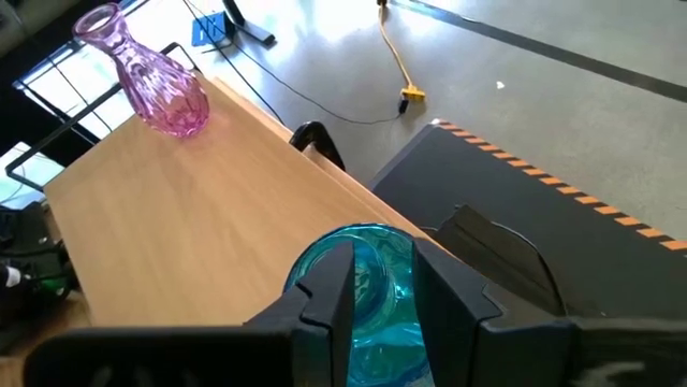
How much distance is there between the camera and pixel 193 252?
26.2 centimetres

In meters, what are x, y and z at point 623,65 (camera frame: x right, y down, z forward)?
(1.104, -0.523, 1.398)

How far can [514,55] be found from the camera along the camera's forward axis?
1580mm

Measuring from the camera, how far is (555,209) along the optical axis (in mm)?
1169

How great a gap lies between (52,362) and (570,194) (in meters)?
1.396

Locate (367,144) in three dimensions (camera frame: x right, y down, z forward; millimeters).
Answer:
(79, -222, 1558)

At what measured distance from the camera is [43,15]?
61.9cm

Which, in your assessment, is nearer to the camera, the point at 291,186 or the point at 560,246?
the point at 291,186

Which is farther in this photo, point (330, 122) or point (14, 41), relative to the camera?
point (330, 122)

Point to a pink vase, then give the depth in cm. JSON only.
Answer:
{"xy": [150, 70], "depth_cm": 28.6}

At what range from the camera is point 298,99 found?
1.833 m

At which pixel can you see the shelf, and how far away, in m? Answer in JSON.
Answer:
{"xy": [215, 215], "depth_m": 0.275}

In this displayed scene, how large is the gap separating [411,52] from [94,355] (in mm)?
1932

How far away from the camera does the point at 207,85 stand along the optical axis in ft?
1.204

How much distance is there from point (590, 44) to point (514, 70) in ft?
1.074

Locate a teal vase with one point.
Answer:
[360,285]

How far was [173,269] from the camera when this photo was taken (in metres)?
0.259

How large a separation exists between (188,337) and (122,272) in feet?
0.949

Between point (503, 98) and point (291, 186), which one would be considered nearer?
point (291, 186)

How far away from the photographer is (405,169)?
4.636 feet
